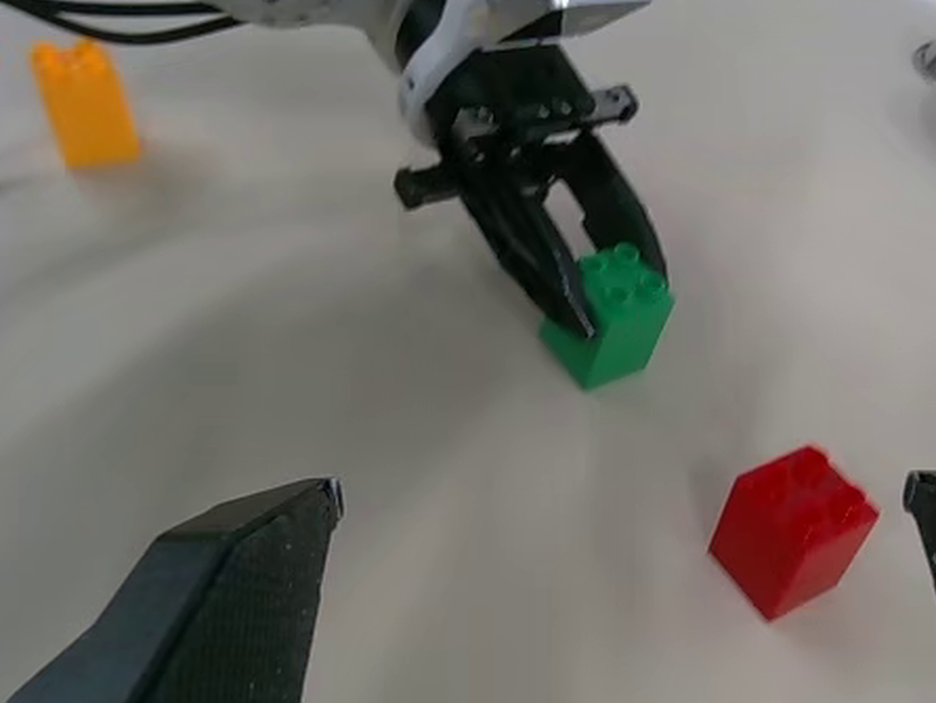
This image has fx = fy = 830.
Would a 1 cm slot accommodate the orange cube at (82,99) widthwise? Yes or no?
No

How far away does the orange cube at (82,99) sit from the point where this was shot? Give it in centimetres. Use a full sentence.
From where the picture was taken, the orange cube at (82,99) is about 33.1 cm away.

